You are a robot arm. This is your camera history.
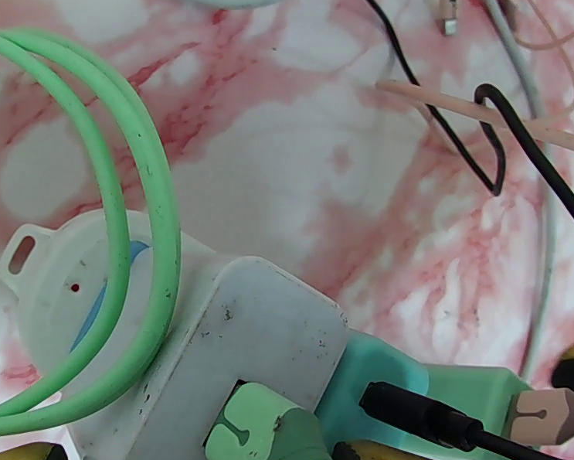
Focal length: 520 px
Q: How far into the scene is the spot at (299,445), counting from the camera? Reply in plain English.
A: The spot at (299,445) sits 6.7 cm from the camera.
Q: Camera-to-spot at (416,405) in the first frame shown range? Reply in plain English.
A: Seen from the camera, the spot at (416,405) in the first frame shown lies at a depth of 8.7 cm.
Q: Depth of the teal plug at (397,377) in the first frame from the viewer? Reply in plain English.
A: The distance between the lens and the teal plug at (397,377) in the first frame is 9.9 cm.
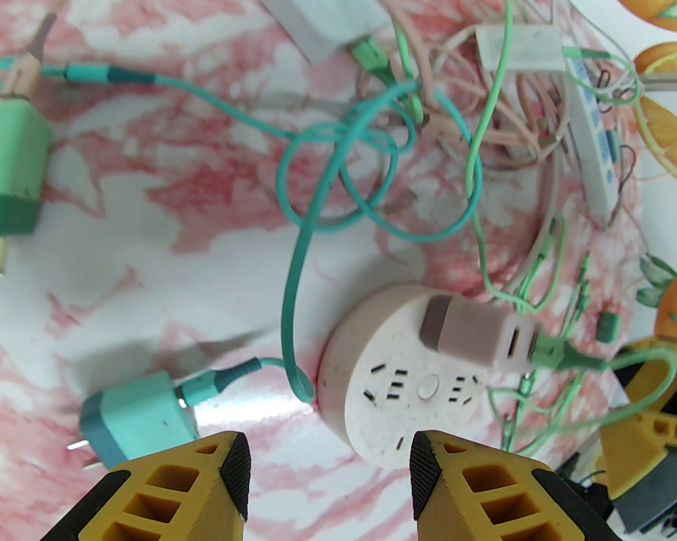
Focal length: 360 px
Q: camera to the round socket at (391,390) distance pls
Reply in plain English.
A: Seen from the camera, the round socket at (391,390) lies at a depth of 16.1 cm.
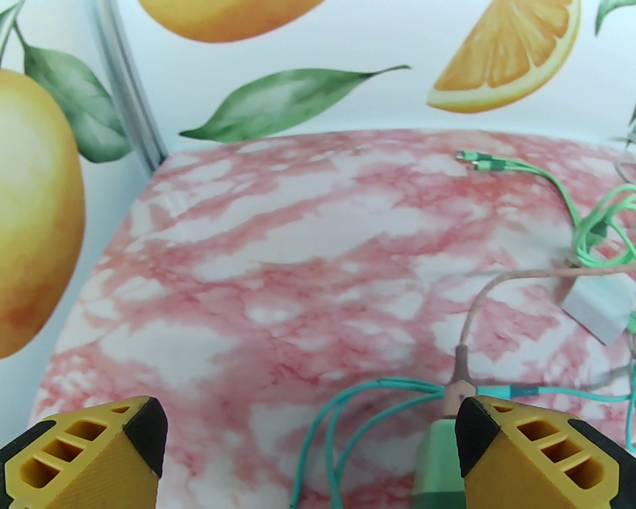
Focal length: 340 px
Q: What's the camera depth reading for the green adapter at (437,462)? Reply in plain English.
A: The photo places the green adapter at (437,462) at a depth of 10.2 cm.
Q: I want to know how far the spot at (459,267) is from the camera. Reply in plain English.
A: The camera sees the spot at (459,267) at a depth of 21.4 cm.
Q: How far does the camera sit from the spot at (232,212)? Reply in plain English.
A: The spot at (232,212) sits 29.4 cm from the camera.
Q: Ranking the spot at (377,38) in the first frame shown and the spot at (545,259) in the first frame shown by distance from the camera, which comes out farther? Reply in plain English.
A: Comparing the spot at (377,38) in the first frame shown with the spot at (545,259) in the first frame shown, the object at greater depth is the spot at (545,259) in the first frame shown.
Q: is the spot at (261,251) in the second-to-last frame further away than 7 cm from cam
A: yes
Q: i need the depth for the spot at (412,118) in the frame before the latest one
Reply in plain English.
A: The estimated depth of the spot at (412,118) in the frame before the latest one from the camera is 16.7 cm.
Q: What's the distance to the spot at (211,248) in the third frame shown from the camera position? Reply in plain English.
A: From the lens, the spot at (211,248) in the third frame shown is about 26.6 cm away.
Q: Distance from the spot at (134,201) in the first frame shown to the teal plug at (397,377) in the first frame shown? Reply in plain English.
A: A string stretched from the teal plug at (397,377) in the first frame shown to the spot at (134,201) in the first frame shown would measure 9.2 cm.
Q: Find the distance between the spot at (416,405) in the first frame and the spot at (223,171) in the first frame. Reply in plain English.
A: The vector from the spot at (416,405) in the first frame to the spot at (223,171) in the first frame has a length of 10.3 cm.
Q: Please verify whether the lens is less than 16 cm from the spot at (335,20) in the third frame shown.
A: no
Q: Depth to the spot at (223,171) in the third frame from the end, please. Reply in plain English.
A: The spot at (223,171) in the third frame from the end is at a depth of 16.5 cm.
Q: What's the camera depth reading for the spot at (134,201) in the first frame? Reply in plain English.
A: The spot at (134,201) in the first frame is at a depth of 15.0 cm.
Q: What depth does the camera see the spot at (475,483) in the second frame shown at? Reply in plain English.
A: The camera sees the spot at (475,483) in the second frame shown at a depth of 6.9 cm.
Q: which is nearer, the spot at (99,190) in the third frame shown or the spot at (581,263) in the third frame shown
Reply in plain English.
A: In the comparison between the spot at (99,190) in the third frame shown and the spot at (581,263) in the third frame shown, the closer to the camera is the spot at (581,263) in the third frame shown.
